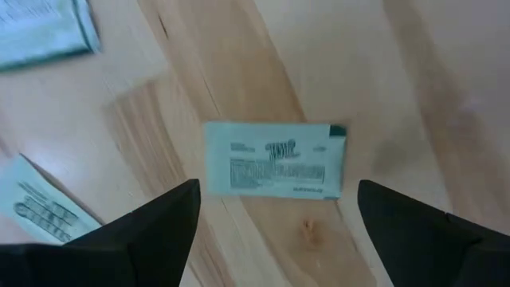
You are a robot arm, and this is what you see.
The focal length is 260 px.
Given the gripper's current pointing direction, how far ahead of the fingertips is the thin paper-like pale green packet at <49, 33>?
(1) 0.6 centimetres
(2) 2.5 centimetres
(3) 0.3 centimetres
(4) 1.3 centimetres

2

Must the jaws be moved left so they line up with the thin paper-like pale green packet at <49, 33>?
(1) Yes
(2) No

1

